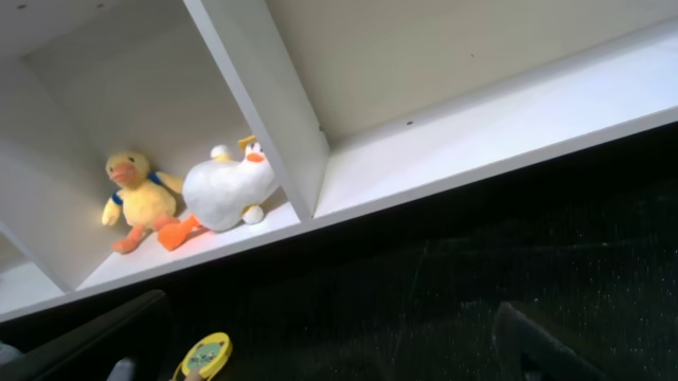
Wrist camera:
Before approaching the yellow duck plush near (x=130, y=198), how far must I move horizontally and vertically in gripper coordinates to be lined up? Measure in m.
Left: 0.279 m; down: 0.147 m
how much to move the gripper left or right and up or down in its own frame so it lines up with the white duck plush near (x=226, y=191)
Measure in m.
Left: 0.118 m; down: 0.091 m
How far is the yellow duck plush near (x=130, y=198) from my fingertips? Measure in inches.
Roughly 17.7 in
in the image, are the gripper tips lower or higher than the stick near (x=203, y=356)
Higher
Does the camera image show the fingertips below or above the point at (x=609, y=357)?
Above
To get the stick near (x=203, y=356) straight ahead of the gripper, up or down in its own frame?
Down
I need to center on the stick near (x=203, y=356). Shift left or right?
Left
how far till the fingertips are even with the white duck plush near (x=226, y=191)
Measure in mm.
Roughly 237 mm
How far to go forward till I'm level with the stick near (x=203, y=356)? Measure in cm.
Roughly 14.7 cm
